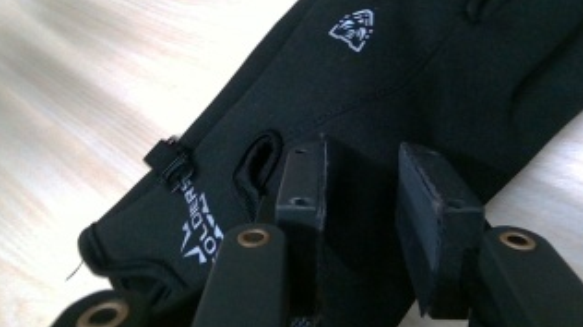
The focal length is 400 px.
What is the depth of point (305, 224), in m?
0.069
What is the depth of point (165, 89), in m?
0.182
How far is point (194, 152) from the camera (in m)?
0.135
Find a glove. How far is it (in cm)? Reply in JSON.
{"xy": [451, 41], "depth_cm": 10.7}
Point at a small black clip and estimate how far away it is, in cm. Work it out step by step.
Location: (166, 157)
Edges: (159, 173), (185, 150)
Size in pixels = √((185 - 159)² + (173 - 150)²) = 35 px
Real size ≈ 1.1 cm
Distance = focal length × real size / size in pixels = 400 × 1.1 / 35 = 12.6 cm
